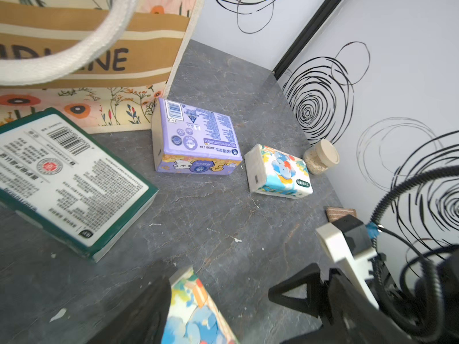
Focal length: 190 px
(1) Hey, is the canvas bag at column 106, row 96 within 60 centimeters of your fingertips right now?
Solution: Yes.
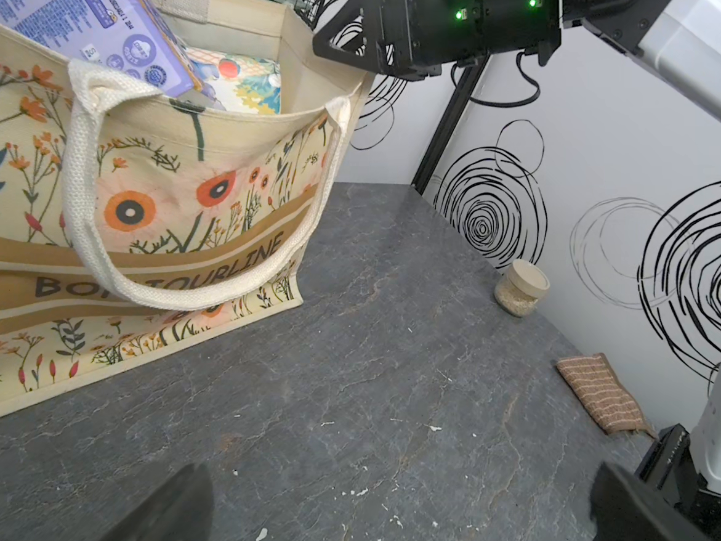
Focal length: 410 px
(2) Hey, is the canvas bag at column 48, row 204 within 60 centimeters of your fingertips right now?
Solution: Yes.
